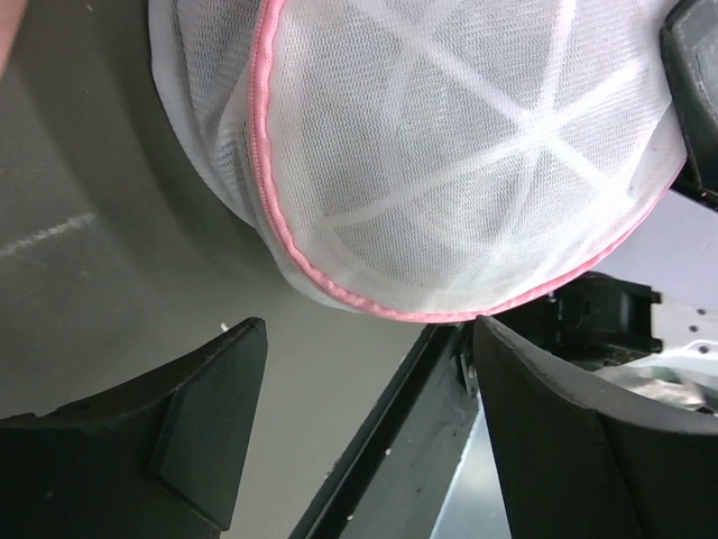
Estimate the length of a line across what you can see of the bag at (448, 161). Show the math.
Real span ≈ 18.2 cm
Edges: (191, 161), (683, 161)
Apparent span = 683 - 191 = 492 px
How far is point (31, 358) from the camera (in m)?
0.128
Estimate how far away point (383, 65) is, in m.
0.115
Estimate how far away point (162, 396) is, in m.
0.081
